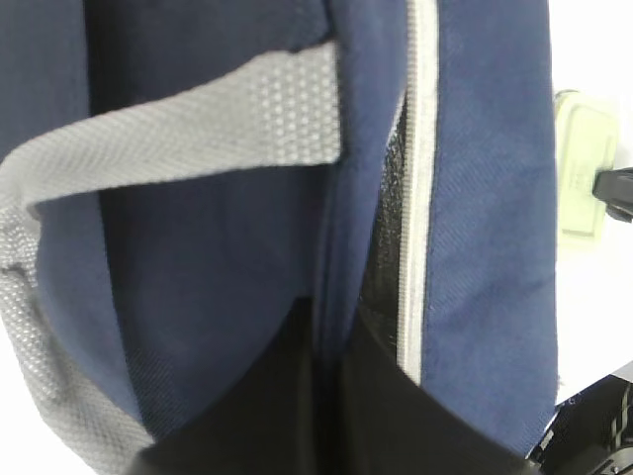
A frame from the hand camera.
closer to camera (point (12, 391) vs point (370, 425)): point (370, 425)
est. distance point (370, 425) to point (12, 391) (centimetres): 27.0
measured distance point (192, 436) to point (275, 460) (centimetres): 1.3
point (440, 438) / point (255, 435) distance (centimetres): 2.4
point (561, 57) camera depth (centimetres): 45.2
point (255, 435) observed depth (centimetres): 6.2
viewer distance to point (275, 460) (centimetres): 5.5
point (440, 438) camera distance (centimetres): 6.3
